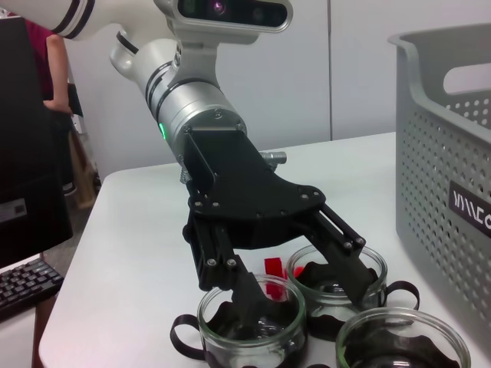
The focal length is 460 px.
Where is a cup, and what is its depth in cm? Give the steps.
Location: (380, 337)
Endpoints: (337, 337), (460, 337)
Size in pixels = 460 - 337 = 123 px
Real size ≈ 7.4 cm
Distance from the camera = focal length · real size / size in pixels = 460 · 7.4 / 123 = 27.7 cm
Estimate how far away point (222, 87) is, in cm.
72.6
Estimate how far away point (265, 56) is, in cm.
71.1
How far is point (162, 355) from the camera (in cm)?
35.3
